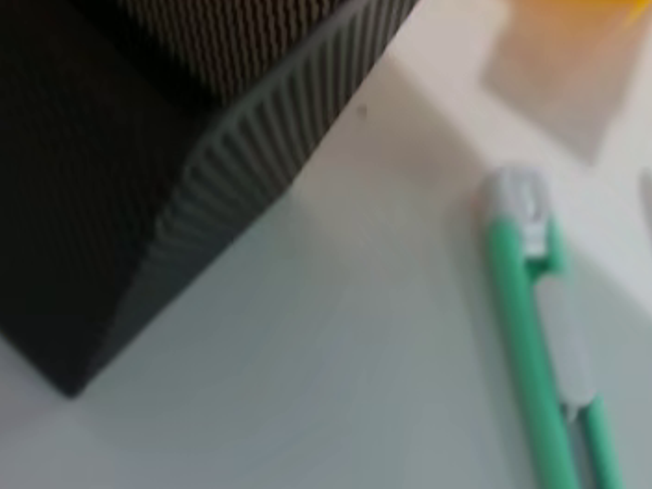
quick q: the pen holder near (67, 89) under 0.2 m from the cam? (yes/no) Yes.
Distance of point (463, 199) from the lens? About 0.271 m.
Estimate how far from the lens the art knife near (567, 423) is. About 0.249 m.
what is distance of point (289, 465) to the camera About 0.231 m.
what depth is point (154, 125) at About 0.132 m.
